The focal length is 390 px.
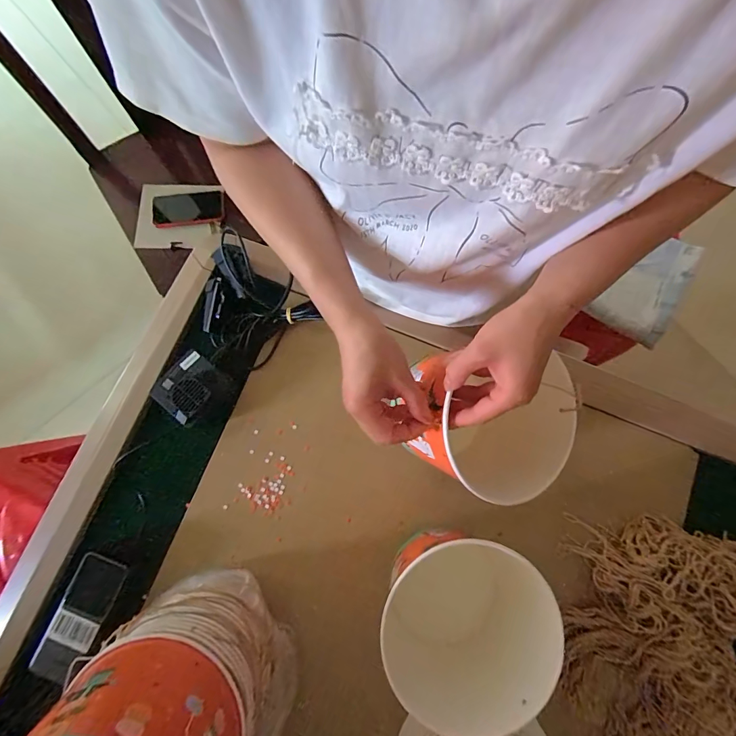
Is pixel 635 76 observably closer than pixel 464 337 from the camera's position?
Yes

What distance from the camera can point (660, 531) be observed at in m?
0.472

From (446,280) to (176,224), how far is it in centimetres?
76.7

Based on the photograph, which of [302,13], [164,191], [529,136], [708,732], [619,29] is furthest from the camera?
[164,191]

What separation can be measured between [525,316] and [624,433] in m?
0.350

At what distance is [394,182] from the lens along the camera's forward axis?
10.80 inches

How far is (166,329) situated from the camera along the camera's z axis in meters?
0.533

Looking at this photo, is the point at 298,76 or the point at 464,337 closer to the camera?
the point at 298,76

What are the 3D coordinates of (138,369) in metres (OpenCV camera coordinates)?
(-0.307, 0.001, 0.524)

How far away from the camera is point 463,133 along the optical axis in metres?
0.231

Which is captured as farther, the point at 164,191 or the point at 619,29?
the point at 164,191

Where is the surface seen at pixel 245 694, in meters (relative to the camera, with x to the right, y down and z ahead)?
(-0.112, 0.299, 0.359)

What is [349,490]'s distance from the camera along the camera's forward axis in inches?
20.10

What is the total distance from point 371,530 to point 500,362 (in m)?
0.306

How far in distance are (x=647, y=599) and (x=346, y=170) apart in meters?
0.555

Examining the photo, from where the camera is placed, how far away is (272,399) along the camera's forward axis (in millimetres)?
522

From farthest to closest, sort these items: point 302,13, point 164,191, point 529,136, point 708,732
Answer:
point 164,191 > point 708,732 > point 529,136 > point 302,13

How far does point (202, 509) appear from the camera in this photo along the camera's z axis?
494 mm

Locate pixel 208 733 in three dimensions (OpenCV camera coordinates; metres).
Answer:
(-0.123, 0.281, 0.302)

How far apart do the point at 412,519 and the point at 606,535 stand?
0.795 feet

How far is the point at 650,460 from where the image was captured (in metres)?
0.516

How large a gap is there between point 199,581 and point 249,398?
0.222 metres

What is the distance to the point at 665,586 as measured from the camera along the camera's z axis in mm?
451
